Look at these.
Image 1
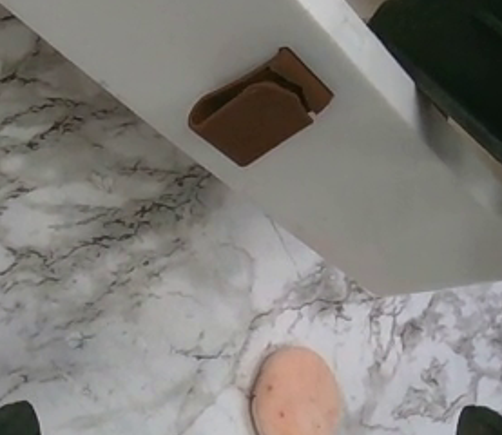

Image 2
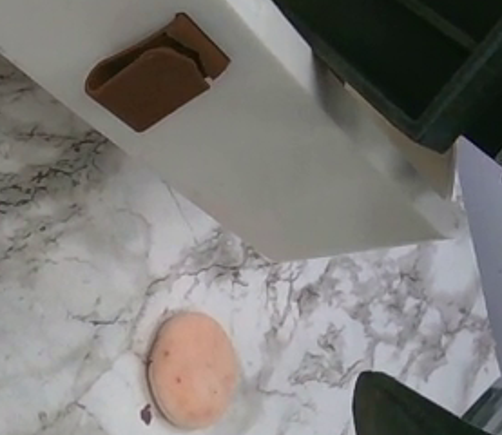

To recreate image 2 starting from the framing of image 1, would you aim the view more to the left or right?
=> right
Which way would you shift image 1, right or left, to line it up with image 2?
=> left
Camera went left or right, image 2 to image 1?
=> left
